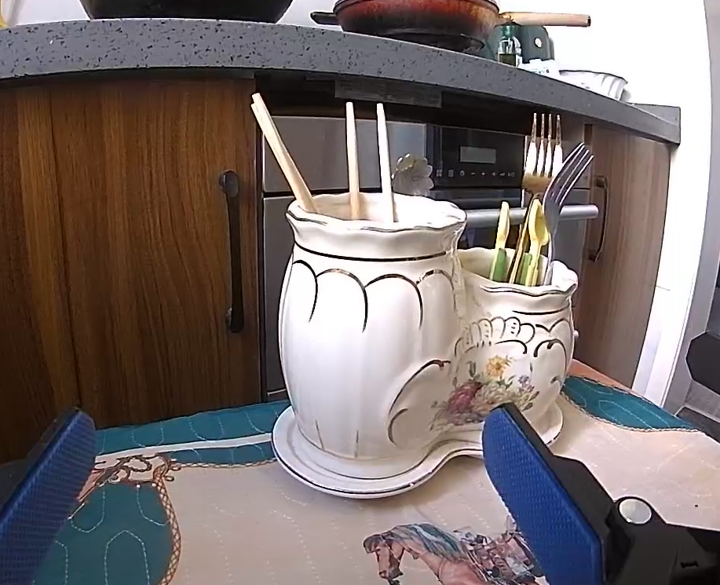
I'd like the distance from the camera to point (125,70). 31.9 cm from the camera.
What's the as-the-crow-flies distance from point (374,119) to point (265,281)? Around 20.6 cm.
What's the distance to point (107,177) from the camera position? Maybe 35.8 cm.
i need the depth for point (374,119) It's about 49.2 cm away.
